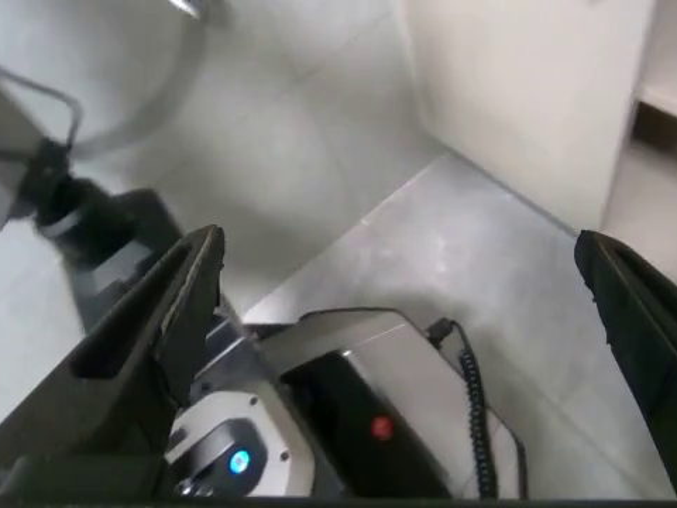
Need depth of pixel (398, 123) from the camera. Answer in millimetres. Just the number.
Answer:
932
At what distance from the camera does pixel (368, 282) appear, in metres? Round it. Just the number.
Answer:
0.98
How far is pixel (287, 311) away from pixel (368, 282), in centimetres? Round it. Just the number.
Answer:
20
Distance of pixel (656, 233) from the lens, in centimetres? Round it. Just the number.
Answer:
67
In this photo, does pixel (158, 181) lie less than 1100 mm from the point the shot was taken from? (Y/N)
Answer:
Y.
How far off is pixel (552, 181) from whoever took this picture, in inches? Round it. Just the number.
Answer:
28
